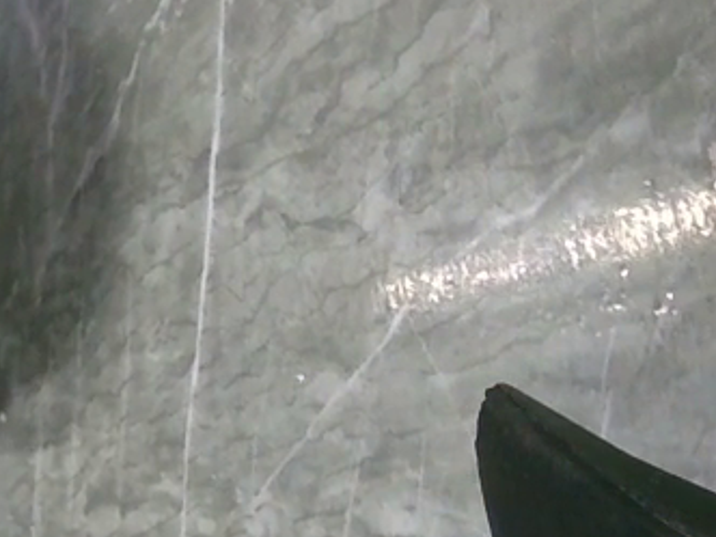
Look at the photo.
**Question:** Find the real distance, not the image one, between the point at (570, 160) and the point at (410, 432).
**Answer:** about 8.2 cm

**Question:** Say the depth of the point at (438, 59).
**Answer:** about 21.9 cm

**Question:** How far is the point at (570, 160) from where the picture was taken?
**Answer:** about 19.8 cm

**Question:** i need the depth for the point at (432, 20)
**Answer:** about 22.0 cm

